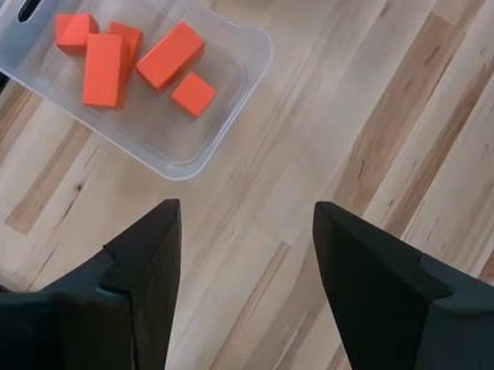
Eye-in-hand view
How far should the jaws open to grab the small red-orange cube at (193,94)? -> Just about 32 mm.
What's the camera depth reading for the small red-orange cube at (193,94)? -> It's about 357 mm away.
